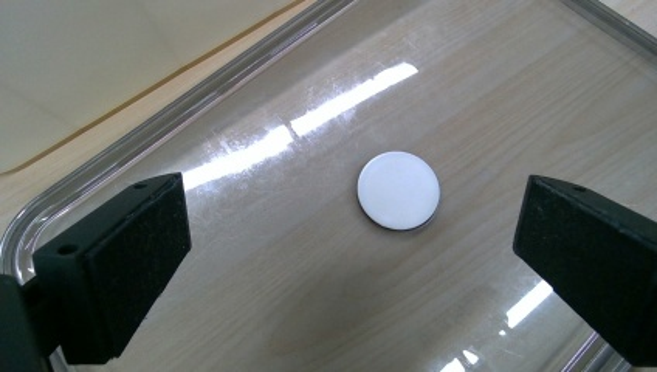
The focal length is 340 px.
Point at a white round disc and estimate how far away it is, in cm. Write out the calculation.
Position in the image: (399, 191)
Endpoints: (357, 190), (439, 190)
Size in pixels = 439 - 357 = 82 px
True size: about 3.6 cm
Distance = focal length * true size / size in pixels = 340 * 3.6 / 82 = 14.9 cm
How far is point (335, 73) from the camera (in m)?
0.17
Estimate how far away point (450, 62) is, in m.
0.17
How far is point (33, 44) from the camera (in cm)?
11.7
